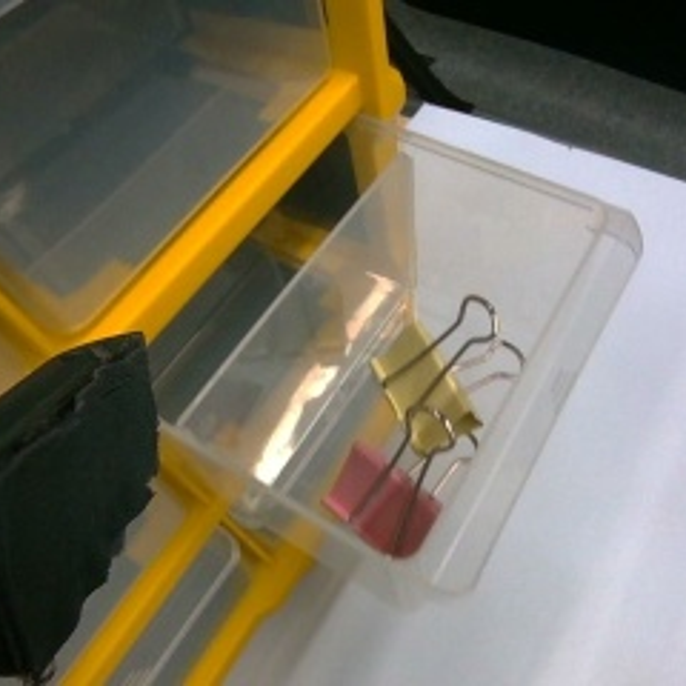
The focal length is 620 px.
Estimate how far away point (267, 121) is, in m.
0.18
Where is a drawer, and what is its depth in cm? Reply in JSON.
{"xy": [473, 252], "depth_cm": 22.1}
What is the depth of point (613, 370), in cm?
36.8
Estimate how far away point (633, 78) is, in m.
1.23
